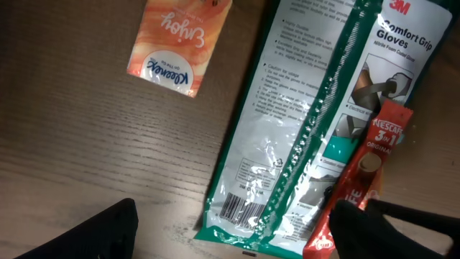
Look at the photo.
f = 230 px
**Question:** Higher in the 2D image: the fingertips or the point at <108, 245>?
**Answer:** the fingertips

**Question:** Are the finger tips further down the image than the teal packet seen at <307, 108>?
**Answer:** yes

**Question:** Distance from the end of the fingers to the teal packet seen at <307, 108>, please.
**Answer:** 120 mm

